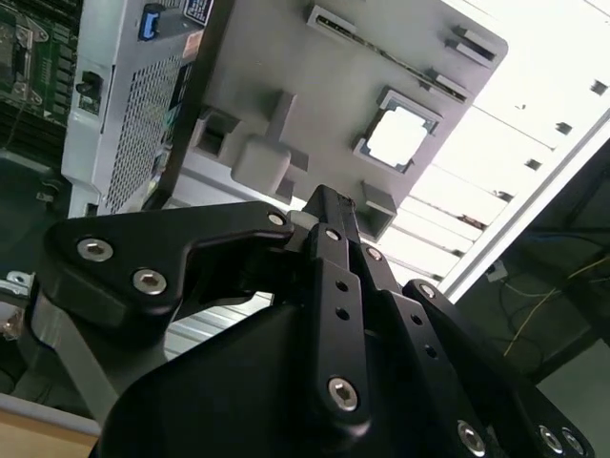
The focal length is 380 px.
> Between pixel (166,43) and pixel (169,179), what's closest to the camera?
Pixel (166,43).
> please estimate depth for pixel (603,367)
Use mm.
1562 millimeters.
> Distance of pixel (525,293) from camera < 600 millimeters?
Nope.
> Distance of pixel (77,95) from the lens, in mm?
180 millimeters.
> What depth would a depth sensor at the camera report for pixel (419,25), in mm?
300 millimeters.
